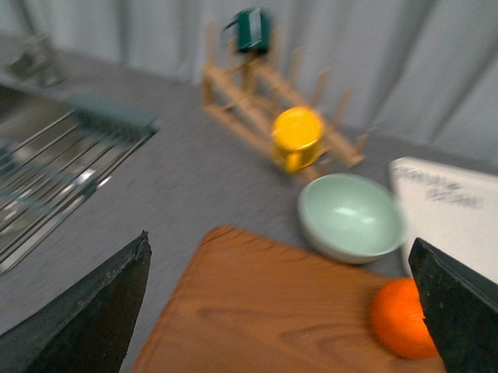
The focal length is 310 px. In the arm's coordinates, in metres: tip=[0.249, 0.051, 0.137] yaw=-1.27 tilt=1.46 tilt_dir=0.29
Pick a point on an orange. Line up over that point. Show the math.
Orange: pixel (398, 337)
Going straight down, the gripper lands: below the picture
Gap right in the picture ≈ 0.153 m
Gap up in the picture ≈ 0.084 m
Picture right, in the arm's axes = (cos(yaw), sin(yaw)) = (cos(-1.27), sin(-1.27)) = (0.296, -0.955)
Picture up, in the arm's axes = (-sin(yaw), cos(yaw)) = (0.955, 0.296)
Move = gap right × picture right + gap up × picture up = 0.153 × (0.296, -0.955) + 0.084 × (0.955, 0.296) = (0.126, -0.121) m
Goal = tip + move = (0.249, 0.051) + (0.126, -0.121) = (0.375, -0.070) m
Length of the move = √(0.126² + (-0.121)²) = 0.175 m
Already lined up (within 0.02 m)? 0.175 ≥ 0.02, so no
